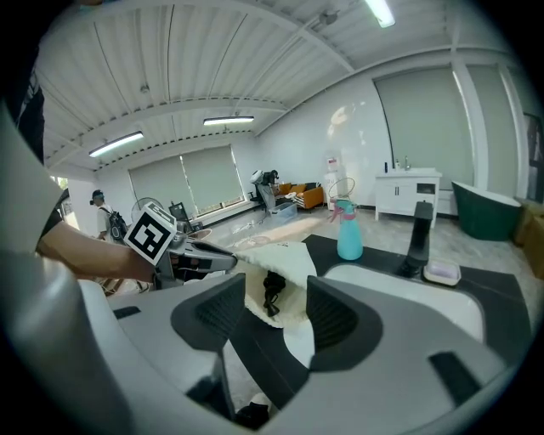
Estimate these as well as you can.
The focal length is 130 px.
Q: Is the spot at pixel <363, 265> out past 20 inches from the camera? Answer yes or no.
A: No
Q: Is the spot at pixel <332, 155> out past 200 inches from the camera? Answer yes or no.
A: No
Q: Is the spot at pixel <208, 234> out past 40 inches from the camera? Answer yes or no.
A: Yes
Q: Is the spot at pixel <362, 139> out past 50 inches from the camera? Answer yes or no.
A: Yes
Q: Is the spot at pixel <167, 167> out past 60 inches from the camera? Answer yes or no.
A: Yes
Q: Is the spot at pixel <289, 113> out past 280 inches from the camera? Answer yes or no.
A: No
